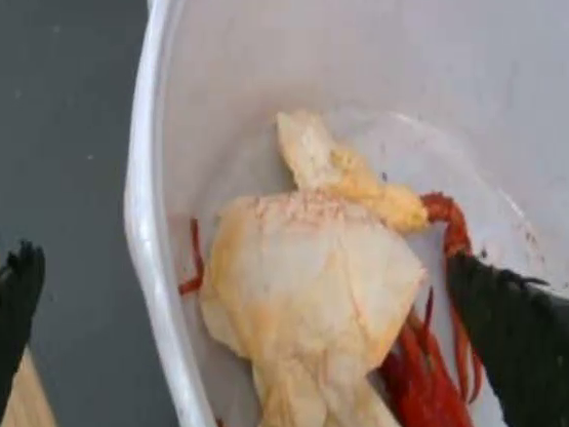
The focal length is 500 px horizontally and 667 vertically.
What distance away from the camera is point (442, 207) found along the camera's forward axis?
230mm

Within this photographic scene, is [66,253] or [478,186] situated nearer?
[66,253]

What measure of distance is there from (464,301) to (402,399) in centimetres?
7.5

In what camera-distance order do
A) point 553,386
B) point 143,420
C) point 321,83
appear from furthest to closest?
point 321,83, point 143,420, point 553,386

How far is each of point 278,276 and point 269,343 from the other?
0.058ft

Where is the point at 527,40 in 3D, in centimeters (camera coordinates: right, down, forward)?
(9.9, -5.3, 22.8)

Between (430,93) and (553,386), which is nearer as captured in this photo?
(553,386)

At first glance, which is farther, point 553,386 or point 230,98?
point 230,98

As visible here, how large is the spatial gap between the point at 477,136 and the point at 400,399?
0.371 ft

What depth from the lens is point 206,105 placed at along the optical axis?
0.188 meters

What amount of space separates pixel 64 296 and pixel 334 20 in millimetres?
138

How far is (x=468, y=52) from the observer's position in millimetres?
237

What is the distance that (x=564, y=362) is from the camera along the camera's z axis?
0.314 feet

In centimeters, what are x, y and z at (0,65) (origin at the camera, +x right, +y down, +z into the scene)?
(-12.2, -4.8, 20.2)

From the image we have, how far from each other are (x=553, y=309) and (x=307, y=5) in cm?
13.6

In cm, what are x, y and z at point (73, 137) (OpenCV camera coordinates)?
(-9.0, -2.5, 20.3)

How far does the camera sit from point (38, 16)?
21.7cm

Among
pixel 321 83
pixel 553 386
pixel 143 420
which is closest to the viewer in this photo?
pixel 553 386

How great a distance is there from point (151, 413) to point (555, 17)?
0.197 metres

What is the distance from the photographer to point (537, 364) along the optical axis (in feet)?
0.334

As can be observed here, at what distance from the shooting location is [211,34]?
6.58 inches

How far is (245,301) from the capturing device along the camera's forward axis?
175mm

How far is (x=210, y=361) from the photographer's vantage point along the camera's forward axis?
0.615ft
